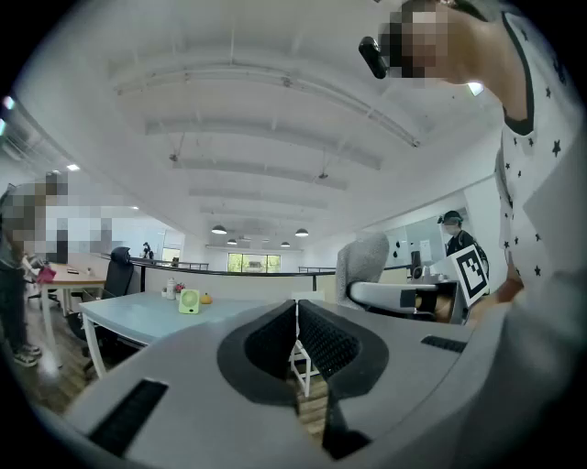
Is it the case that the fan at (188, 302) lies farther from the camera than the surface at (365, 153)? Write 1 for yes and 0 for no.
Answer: 0
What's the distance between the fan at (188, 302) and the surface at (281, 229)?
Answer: 629 cm
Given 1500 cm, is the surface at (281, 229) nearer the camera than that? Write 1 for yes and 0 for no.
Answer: 1
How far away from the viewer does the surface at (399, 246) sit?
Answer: 409 cm
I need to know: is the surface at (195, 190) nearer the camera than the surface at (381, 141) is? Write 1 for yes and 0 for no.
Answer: 0
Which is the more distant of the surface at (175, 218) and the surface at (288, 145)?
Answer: The surface at (175, 218)
